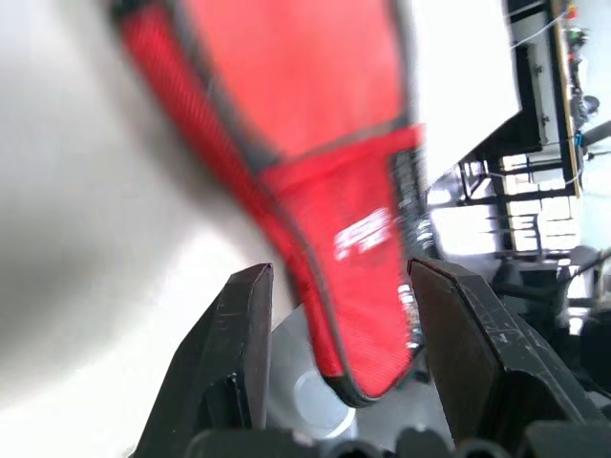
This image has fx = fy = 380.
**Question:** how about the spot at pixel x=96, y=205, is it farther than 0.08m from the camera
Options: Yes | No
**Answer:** Yes

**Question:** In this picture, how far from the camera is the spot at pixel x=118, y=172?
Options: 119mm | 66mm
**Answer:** 119mm

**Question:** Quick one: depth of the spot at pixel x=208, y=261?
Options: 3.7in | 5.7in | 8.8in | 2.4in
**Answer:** 5.7in

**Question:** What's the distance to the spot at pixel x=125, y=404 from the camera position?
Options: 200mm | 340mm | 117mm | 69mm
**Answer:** 117mm

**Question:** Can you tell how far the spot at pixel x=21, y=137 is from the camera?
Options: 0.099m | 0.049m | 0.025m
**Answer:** 0.099m

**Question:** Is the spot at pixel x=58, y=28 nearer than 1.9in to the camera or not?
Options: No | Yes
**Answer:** No

